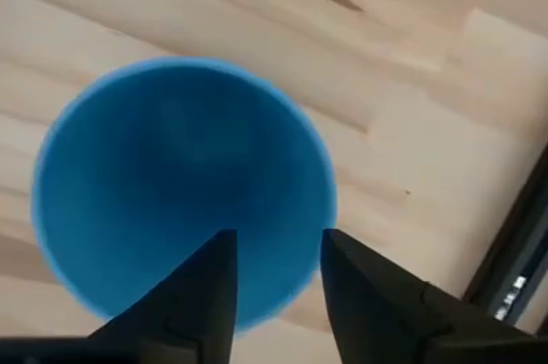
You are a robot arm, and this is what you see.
If the image were flipped top to bottom before planning, on which side, right or left, would the light-blue cup appear?
A. left
B. right
A. left
Does hugging the right side of the frame give more or less clearance from the light-blue cup than hugging the left side?
A. less
B. more
B. more
